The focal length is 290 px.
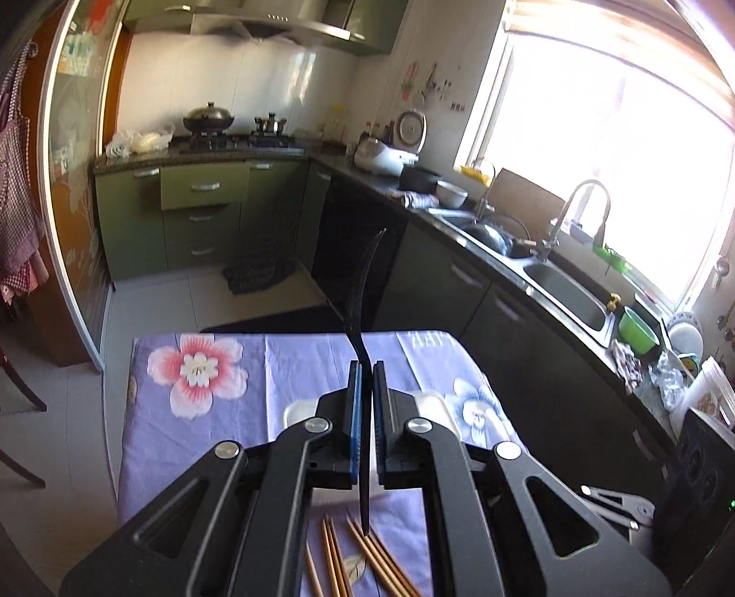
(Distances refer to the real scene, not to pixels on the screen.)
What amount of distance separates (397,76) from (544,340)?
187.0 cm

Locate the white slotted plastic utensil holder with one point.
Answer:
(294,411)

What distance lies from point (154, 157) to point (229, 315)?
3.205 feet

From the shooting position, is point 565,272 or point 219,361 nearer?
point 219,361

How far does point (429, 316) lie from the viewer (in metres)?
1.03

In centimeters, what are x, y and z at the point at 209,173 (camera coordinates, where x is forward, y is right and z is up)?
(116.2, -78.3, 62.4)

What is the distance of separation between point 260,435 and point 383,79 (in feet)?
7.15

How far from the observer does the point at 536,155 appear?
3.710 ft

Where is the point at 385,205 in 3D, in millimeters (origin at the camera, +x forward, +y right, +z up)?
(1107, 73, 375)

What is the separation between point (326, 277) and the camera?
1.63 m

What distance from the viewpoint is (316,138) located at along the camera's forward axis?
6.275ft

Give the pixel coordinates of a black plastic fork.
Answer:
[355, 314]

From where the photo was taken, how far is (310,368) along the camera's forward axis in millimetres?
432

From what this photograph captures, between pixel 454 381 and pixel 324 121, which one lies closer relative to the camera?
pixel 454 381

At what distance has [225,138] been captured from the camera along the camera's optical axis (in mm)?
1386

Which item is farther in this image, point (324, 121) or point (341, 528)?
point (324, 121)

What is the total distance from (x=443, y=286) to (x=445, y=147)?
987 millimetres

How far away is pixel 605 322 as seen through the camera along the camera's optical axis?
0.73 m

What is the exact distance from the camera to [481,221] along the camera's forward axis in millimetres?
1195

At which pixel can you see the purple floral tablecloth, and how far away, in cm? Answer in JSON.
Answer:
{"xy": [205, 391], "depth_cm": 34.1}
